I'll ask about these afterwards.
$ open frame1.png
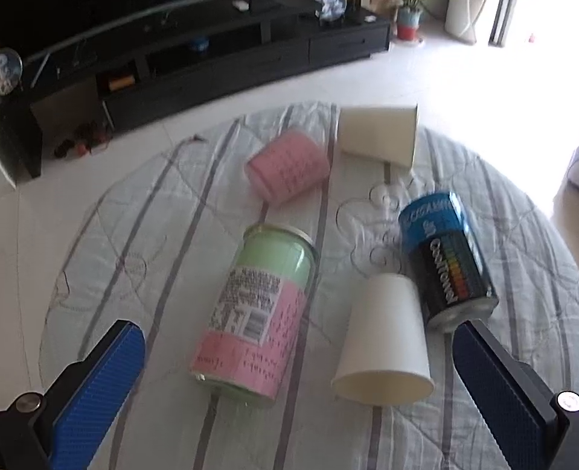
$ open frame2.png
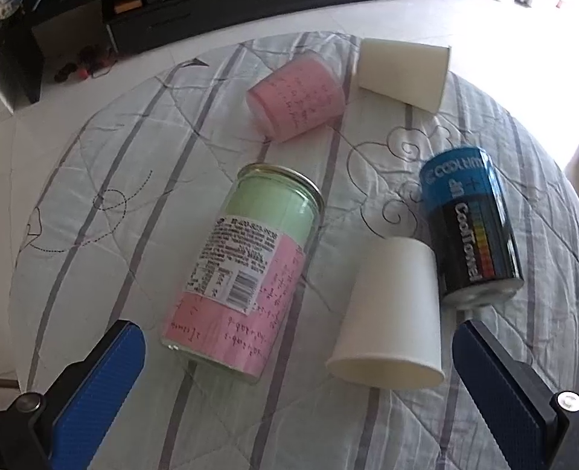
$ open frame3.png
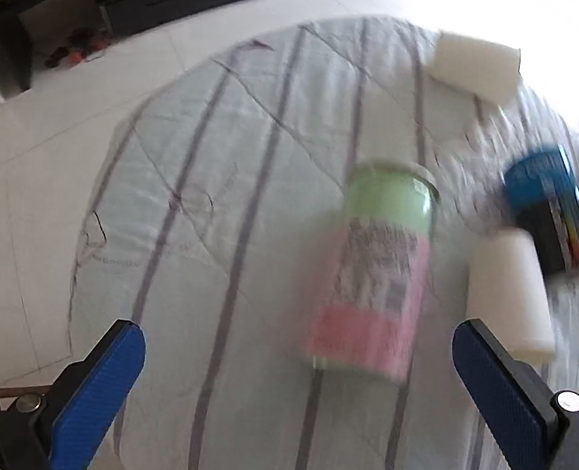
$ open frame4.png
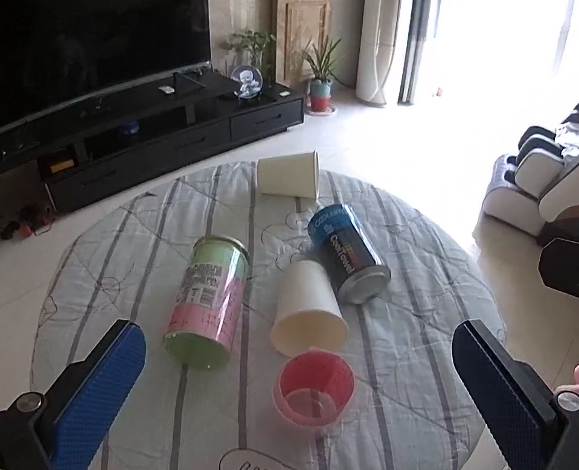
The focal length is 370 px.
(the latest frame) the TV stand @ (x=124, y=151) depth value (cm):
162.1
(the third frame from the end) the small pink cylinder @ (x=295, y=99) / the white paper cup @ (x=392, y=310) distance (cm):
18.4
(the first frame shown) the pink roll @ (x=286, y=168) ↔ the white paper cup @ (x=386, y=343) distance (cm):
19.3
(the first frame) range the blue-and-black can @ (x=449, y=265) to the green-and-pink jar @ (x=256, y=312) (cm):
15.3
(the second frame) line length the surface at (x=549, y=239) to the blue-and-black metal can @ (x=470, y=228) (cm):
13.3
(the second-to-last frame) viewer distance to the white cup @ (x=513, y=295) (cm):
20.5
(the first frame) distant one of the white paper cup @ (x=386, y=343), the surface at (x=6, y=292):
surface at (x=6, y=292)
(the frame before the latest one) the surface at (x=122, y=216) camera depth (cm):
27.1
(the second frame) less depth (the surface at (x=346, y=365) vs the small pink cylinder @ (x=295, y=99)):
surface at (x=346, y=365)
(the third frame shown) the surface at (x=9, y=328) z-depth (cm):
89.3
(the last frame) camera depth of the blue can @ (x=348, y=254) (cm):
40.0
